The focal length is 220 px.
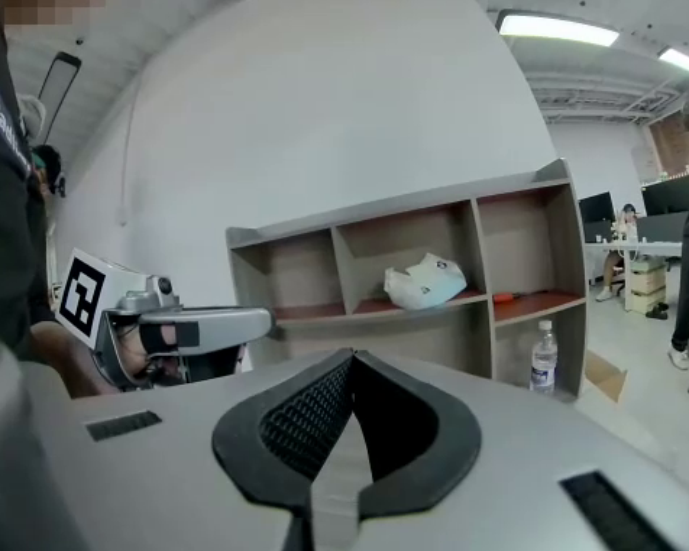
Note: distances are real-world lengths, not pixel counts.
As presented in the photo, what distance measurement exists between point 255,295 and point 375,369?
617mm

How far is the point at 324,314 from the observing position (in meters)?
0.544

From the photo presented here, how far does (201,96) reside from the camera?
68.8 centimetres

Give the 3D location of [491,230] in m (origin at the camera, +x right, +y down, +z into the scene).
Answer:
(0.387, -0.108, 0.498)

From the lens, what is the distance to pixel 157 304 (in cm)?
17.0

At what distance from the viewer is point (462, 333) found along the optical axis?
562 millimetres

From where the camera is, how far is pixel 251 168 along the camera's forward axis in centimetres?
65.7

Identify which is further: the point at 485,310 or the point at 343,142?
the point at 343,142

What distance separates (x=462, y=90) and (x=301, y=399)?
2.550 ft

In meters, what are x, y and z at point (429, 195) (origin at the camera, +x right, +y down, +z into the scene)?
(0.220, -0.202, 0.515)

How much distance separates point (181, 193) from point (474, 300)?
1091 mm

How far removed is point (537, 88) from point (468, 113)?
2755 mm

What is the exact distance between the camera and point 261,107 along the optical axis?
0.618 m

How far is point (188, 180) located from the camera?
744 mm

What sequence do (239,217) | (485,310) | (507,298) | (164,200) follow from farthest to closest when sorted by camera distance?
(164,200)
(239,217)
(507,298)
(485,310)

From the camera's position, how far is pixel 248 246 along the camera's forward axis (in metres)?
0.590

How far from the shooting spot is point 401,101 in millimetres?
502

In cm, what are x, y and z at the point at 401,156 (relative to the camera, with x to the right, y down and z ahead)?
(15.7, -32.3, 53.0)

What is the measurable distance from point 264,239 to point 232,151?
418 mm

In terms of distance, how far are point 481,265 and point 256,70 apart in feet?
3.378

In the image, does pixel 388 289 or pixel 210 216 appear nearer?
pixel 388 289

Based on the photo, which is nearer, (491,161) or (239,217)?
(491,161)

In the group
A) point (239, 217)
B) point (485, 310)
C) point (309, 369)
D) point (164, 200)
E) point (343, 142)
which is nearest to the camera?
point (309, 369)
